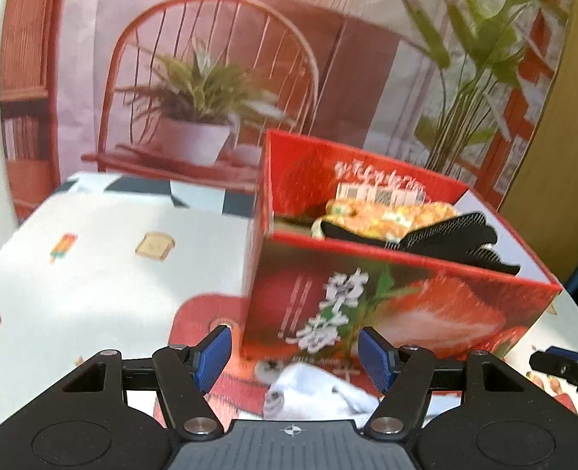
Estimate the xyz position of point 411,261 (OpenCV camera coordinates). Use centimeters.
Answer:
(7.7, 1.6, 18.9)

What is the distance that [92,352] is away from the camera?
206 mm

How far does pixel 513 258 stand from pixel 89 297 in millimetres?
435

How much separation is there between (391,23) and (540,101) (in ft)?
1.23

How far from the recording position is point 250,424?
0.191 ft

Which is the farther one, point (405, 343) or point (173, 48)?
point (173, 48)

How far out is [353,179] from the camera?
38.3cm

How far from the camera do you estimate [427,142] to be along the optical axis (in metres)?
0.56

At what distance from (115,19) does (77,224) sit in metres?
0.38

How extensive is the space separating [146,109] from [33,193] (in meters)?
0.37

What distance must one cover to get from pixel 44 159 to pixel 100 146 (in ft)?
0.51

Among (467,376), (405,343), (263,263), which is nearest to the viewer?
(467,376)

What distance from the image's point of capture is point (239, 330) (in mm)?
265

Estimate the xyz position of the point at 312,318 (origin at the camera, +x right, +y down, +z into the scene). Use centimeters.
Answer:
(1.6, 5.8, 21.4)

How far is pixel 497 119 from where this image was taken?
20.41 inches

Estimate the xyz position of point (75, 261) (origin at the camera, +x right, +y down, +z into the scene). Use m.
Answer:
(-0.226, 0.023, 0.280)

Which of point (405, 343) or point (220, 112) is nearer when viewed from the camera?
point (405, 343)

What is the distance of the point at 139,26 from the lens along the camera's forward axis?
0.42 metres

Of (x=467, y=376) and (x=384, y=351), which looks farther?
(x=384, y=351)

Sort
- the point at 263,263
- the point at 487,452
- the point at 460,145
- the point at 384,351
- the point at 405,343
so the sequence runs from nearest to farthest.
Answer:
the point at 487,452 < the point at 384,351 < the point at 263,263 < the point at 405,343 < the point at 460,145

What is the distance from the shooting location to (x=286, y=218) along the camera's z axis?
40.9 cm

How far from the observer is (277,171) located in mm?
375

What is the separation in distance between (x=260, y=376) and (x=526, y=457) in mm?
218
